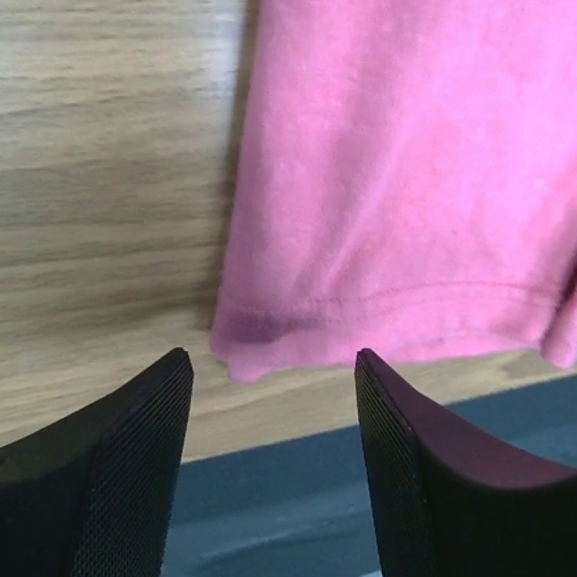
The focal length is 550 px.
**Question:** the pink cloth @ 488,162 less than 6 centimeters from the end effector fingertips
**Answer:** no

